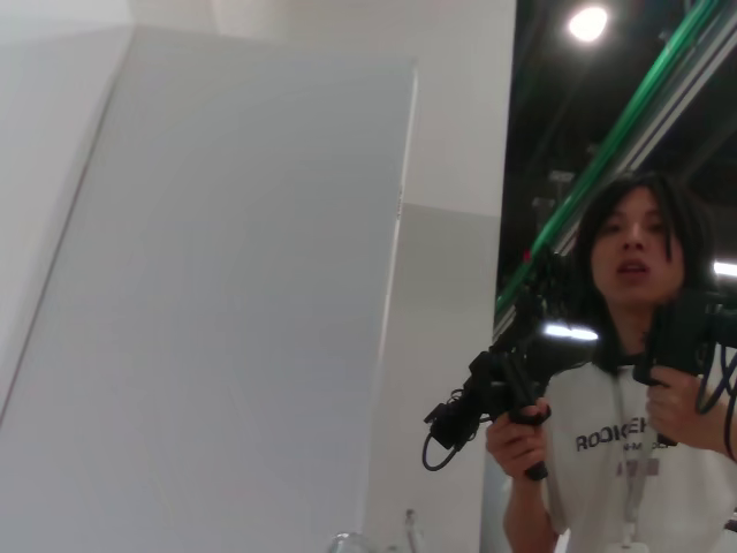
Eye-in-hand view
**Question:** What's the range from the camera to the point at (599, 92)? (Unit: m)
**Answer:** Around 3.683 metres

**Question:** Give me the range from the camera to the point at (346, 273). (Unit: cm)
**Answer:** Around 82.0 centimetres

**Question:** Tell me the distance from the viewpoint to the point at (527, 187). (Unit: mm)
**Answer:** Around 4395 millimetres

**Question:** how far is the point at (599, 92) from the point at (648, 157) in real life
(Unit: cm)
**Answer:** Around 50.9 centimetres

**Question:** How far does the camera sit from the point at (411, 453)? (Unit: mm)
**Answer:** Around 1779 millimetres

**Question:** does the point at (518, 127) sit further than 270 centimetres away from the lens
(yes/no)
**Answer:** Yes

